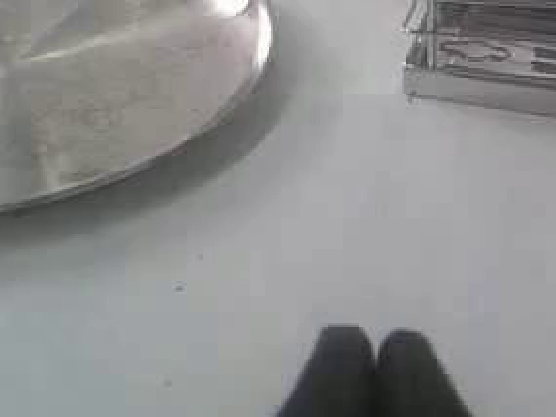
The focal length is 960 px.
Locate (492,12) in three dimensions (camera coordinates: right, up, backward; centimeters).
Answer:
(11.3, 10.4, -49.5)

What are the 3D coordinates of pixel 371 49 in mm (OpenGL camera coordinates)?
(48, 82, -491)

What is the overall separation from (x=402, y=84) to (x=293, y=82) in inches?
2.11

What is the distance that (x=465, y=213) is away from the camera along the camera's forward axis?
0.38 meters

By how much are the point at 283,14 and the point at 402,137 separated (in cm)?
13.5

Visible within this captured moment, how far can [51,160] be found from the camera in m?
0.42

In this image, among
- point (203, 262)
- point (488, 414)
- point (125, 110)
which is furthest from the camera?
point (125, 110)

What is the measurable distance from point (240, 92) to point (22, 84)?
10.9 cm

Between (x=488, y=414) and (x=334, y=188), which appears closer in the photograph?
(x=488, y=414)

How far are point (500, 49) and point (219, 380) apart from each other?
242 millimetres

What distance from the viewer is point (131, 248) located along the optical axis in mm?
379

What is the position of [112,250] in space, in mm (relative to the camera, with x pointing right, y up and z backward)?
(-63, -16, -379)

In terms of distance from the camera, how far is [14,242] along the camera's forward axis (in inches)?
15.24

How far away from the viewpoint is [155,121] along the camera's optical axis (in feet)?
1.46

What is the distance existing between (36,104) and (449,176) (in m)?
0.20

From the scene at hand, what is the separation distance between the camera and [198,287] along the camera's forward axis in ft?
1.18

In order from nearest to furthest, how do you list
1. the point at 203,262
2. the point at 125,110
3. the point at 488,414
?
the point at 488,414 → the point at 203,262 → the point at 125,110

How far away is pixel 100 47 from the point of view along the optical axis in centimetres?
50.0

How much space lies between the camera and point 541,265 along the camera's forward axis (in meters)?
0.36

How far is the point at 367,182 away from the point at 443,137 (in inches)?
1.87

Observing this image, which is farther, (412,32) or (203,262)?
(412,32)

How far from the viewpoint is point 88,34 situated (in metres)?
0.51

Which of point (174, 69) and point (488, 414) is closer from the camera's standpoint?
point (488, 414)
